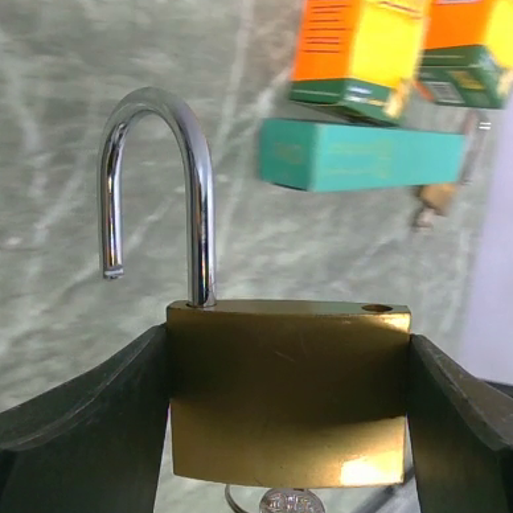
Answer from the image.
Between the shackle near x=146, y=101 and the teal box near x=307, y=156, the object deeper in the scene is the teal box.
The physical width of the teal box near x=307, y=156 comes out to 40 mm.
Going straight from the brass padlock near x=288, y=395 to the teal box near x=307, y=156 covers 194 mm.
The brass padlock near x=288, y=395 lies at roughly 138 mm from the camera.
